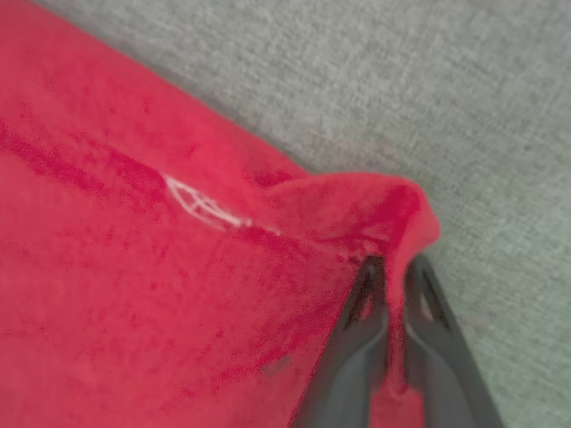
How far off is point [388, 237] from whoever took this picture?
9.2 cm.
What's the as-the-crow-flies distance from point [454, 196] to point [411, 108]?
2.2 cm.
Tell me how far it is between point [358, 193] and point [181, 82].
4.4 cm.
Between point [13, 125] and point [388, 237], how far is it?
8.1 cm.
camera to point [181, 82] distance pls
9.7 cm.
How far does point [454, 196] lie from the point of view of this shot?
9.0 cm.
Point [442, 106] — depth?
8.8 cm.
